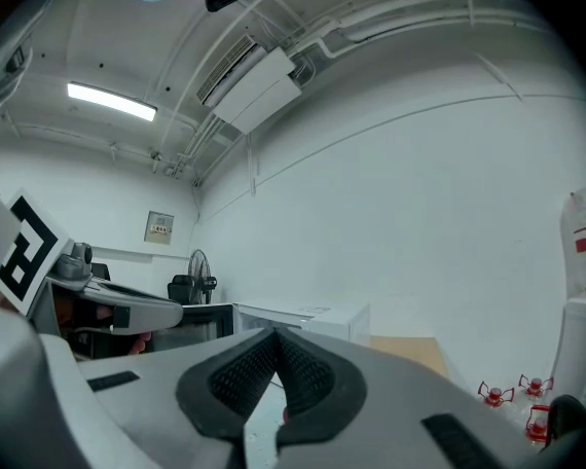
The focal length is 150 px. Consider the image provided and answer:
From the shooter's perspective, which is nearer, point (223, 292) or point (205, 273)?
point (205, 273)

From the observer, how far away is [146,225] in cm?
193.5

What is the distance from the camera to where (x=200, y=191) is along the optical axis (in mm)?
2818

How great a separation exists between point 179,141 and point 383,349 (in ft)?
10.789

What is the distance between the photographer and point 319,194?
116.9 centimetres

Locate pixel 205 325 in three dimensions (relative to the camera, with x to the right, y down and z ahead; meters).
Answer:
(-0.296, 0.307, 0.426)

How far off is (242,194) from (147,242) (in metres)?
1.817

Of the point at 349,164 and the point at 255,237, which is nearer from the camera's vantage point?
the point at 349,164

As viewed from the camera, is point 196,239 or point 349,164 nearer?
point 349,164

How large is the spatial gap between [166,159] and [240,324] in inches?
118.67

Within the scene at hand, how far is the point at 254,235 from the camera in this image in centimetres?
152.8

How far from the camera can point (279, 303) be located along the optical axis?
1.616 ft

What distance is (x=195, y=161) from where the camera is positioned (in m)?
2.347

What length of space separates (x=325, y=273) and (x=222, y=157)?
2410mm

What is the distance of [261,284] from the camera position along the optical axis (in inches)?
52.13

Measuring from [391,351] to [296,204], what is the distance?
1.145 metres

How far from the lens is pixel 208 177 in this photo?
2.671 metres

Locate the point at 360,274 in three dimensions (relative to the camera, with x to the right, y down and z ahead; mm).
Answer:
(401, 228, 868)

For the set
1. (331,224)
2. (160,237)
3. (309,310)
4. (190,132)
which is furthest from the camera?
(160,237)

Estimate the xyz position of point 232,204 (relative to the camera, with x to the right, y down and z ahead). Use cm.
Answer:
(-78.1, -40.7, 193.6)

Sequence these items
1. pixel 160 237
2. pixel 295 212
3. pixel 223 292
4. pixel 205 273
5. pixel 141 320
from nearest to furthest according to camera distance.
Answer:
1. pixel 141 320
2. pixel 295 212
3. pixel 205 273
4. pixel 223 292
5. pixel 160 237

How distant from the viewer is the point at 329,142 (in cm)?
121.4

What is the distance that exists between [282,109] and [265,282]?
2.077 m
